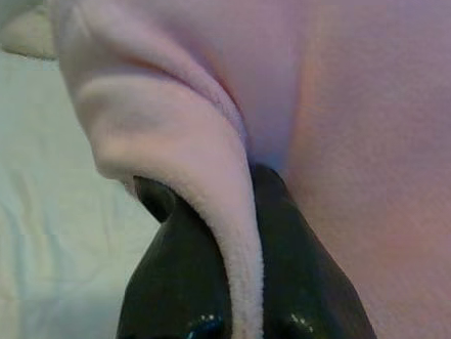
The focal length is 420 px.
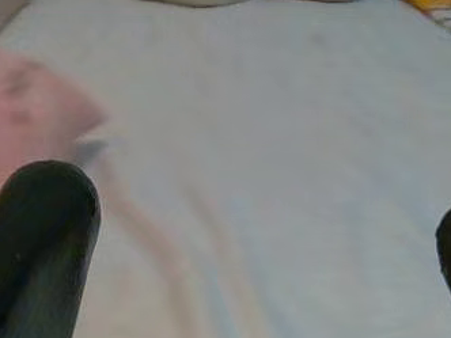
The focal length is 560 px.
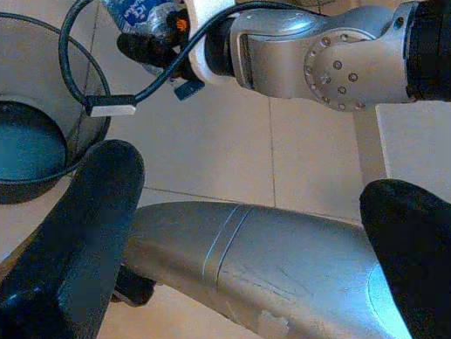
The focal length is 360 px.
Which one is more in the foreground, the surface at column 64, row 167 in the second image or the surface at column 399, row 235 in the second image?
The surface at column 64, row 167 in the second image
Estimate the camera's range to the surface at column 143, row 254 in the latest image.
~33.9 centimeters
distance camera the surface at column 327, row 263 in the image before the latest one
~41.4 centimeters
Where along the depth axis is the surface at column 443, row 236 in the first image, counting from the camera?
~8.8 centimeters
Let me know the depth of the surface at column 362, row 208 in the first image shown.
~9.2 centimeters
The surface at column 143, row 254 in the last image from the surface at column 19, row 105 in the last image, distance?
~53.7 centimeters
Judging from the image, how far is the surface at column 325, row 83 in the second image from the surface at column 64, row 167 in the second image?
~68.1 centimeters
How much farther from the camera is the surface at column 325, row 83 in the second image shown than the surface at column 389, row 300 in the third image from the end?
66.6 centimeters
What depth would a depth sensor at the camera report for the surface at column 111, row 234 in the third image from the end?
~49.4 centimeters
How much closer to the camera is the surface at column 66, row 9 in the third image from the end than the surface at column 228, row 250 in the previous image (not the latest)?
32.2 centimeters
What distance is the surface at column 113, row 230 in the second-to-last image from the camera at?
~44.1 centimeters
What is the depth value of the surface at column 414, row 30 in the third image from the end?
~8.9 centimeters
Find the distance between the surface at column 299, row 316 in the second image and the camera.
~36.5 centimeters
